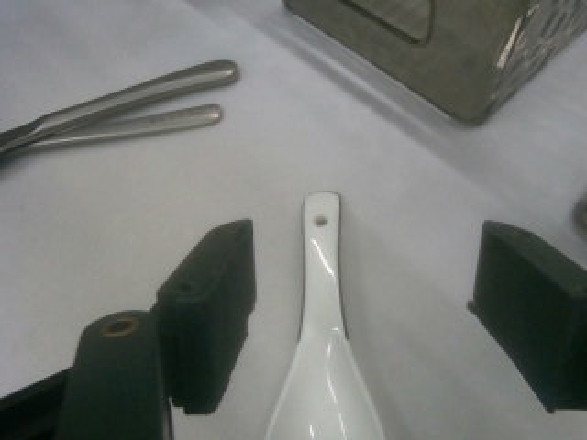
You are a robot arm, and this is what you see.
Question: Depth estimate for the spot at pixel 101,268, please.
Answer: about 19.1 centimetres

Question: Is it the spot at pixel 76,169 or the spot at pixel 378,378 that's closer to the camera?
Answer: the spot at pixel 378,378

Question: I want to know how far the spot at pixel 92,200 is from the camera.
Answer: about 21.0 centimetres

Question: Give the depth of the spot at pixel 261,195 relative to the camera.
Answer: about 19.4 centimetres

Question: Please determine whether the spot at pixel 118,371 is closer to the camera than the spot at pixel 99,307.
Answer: yes

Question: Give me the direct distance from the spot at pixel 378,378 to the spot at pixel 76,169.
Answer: about 18.5 centimetres

